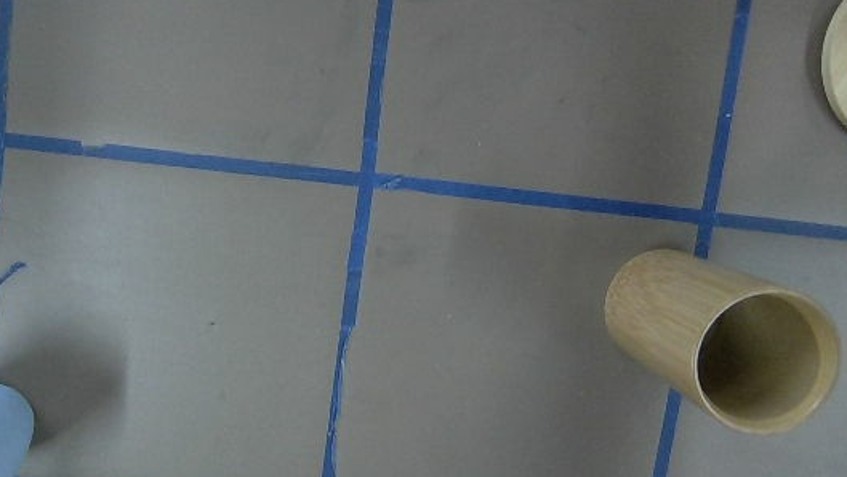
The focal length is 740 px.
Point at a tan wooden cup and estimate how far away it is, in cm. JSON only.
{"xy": [742, 343], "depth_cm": 47.8}
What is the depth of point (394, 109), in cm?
49.8
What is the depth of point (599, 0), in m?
0.493
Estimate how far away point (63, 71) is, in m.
0.488
